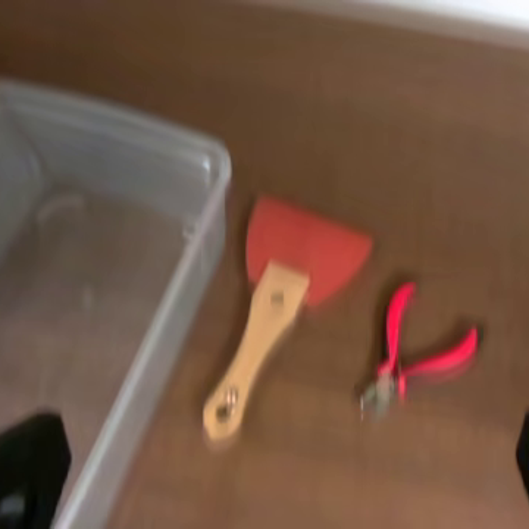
Question: gripper has to go right for the container at <19, 271>? Yes or no?
Answer: No.

Question: how far left-right is the wooden handle at <274, 307> relative to the hand
I need it in inches.
Answer: 0.7 inches to the left.

Question: How far should the end effector advance along its axis to be level with the container at <19, 271> in inches?
Answer: About 10.2 inches.

